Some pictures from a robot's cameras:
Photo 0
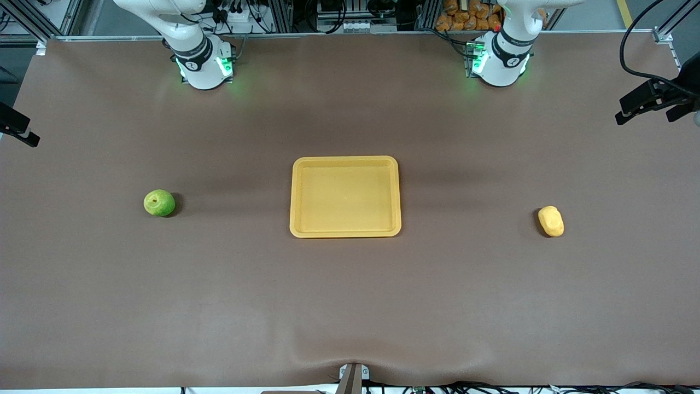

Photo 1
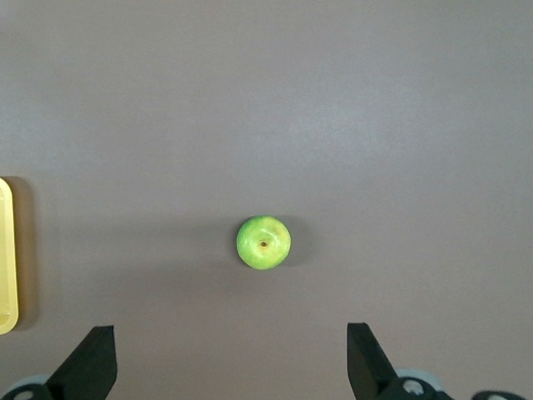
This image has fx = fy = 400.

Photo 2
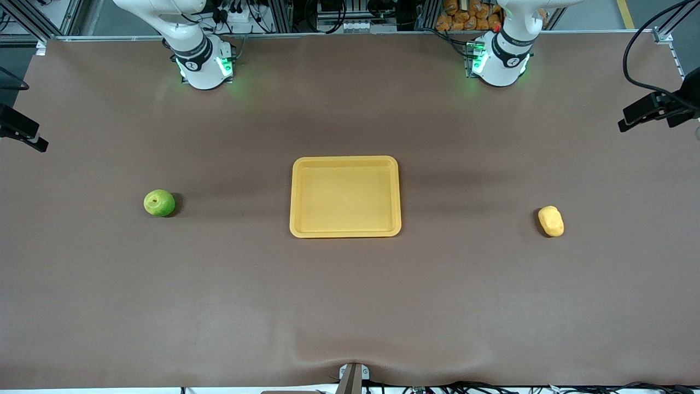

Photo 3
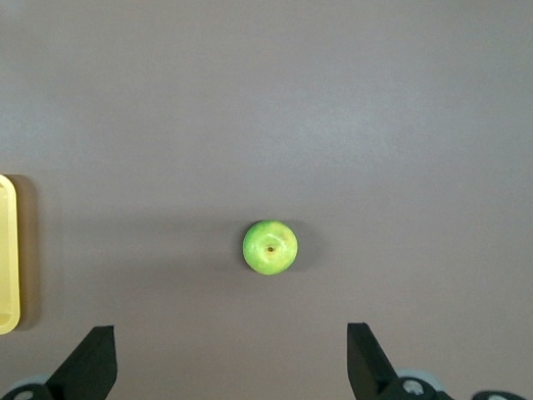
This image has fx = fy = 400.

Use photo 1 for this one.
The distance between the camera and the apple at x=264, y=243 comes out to 22.8 in.
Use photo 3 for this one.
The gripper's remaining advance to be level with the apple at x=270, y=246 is 15.8 in.
